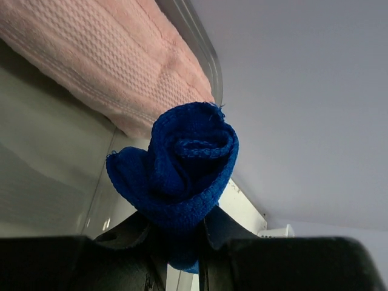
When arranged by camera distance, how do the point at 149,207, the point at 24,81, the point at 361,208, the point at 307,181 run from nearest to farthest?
the point at 149,207 → the point at 24,81 → the point at 307,181 → the point at 361,208

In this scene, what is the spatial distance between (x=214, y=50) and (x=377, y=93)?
0.626ft

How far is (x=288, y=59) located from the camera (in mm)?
257

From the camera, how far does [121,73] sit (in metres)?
0.17

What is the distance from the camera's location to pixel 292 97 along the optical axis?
12.16 inches

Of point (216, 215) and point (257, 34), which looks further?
point (257, 34)

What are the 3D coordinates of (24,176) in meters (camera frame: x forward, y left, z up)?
(0.177, 0.131, -0.022)

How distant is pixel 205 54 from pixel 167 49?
3.15 inches

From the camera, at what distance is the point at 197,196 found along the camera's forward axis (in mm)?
90

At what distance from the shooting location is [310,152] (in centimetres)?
42.8

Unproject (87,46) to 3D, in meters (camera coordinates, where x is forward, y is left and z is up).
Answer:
(0.148, 0.070, 0.064)

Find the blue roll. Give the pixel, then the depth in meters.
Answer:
(179, 166), 0.095 meters

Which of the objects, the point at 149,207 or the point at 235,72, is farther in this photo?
the point at 235,72

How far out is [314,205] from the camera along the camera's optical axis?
2.379 ft

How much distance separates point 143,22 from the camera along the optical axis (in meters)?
0.17

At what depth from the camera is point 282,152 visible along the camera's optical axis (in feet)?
1.48

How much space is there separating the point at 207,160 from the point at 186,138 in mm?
14

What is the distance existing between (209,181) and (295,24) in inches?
7.87
